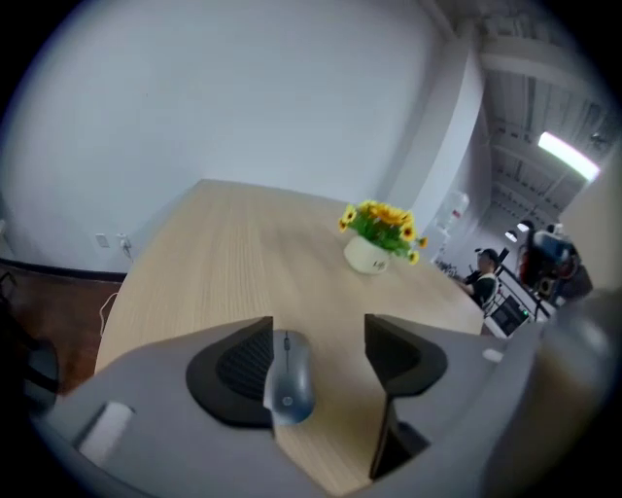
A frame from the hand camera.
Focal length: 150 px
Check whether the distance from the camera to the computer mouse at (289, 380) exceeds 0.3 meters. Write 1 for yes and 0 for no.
0
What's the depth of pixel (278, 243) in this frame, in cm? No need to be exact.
Maybe 36 centimeters.
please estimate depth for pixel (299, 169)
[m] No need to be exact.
Pixel (299, 169) sits about 0.76 meters away.
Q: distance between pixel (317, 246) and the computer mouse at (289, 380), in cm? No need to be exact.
Around 32 centimeters.
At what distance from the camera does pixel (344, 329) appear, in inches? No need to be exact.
I'd say 9 inches.
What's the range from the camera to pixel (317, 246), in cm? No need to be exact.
About 40 centimeters from the camera.
